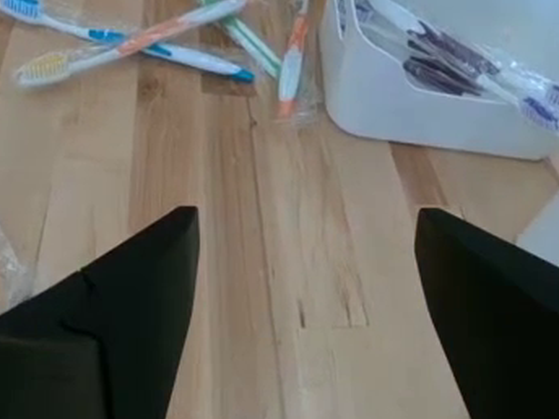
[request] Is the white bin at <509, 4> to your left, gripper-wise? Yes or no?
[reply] no
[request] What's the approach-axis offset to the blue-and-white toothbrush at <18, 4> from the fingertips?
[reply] 28.8 centimeters
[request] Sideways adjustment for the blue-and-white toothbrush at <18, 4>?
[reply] left: 18.0 centimeters
